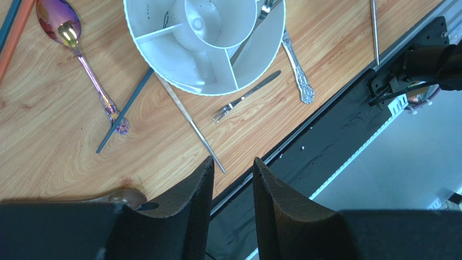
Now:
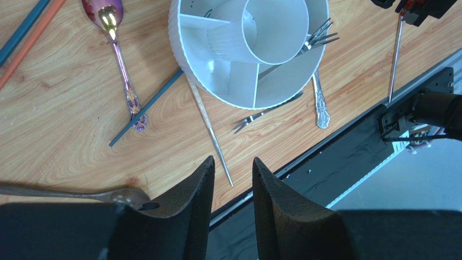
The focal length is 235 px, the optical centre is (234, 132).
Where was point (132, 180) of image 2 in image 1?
[126, 182]
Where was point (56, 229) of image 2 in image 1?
on the gripper
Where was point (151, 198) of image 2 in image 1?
[147, 196]
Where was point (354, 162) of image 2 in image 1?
[349, 132]
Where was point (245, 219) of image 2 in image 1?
[245, 204]
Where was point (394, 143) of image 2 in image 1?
[390, 107]
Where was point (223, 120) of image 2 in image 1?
[203, 111]
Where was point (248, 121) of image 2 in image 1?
[228, 109]
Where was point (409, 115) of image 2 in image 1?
[401, 74]
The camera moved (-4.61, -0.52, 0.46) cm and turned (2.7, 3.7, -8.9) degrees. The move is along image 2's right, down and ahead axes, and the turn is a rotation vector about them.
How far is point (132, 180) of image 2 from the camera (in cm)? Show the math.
In image 1: (126, 182)
Lens distortion: small
With the camera's turn undone = (126, 182) rotated by (-2.7, -3.7, 8.9) degrees = (98, 176)
Parallax in x = 98 - 132 = -34 px
Pixels from centre = 98 - 234 = -136 px
Depth = (focal length × move right - pixels from centre × move ahead) / parallax = (235 × (-4.61) - (-136) × 0.46) / (-34) = (-1083.35 - (-62.56)) / (-34) = -1020.79 / (-34) = 30.0 cm
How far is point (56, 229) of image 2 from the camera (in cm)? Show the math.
In image 1: it moves with the camera, so can't triangulate
Depth ≈ 3.1 cm
